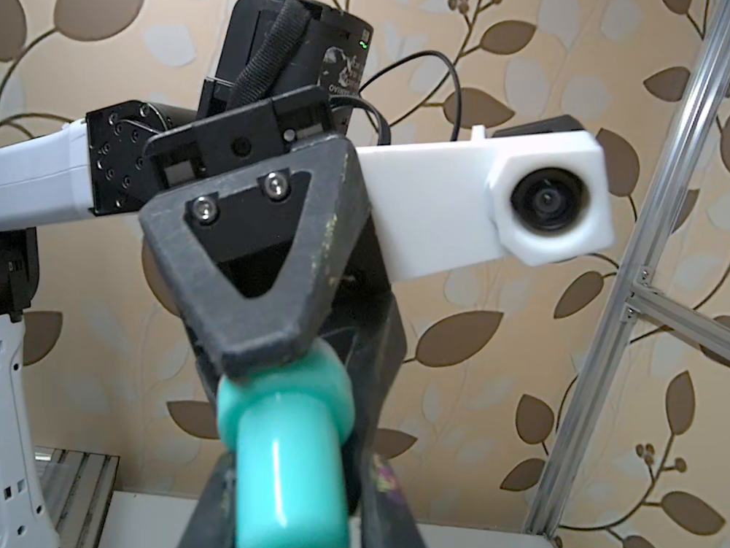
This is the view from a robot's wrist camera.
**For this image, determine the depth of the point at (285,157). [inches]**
Its depth is about 5.9 inches.

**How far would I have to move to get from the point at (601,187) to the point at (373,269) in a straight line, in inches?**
I'd say 3.1 inches.

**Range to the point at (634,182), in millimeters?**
Roughly 849 millimeters.

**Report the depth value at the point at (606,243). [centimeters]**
That's 16.7 centimeters.

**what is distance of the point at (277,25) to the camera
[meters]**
Somewhere near 0.227 meters.

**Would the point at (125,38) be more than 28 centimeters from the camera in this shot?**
Yes

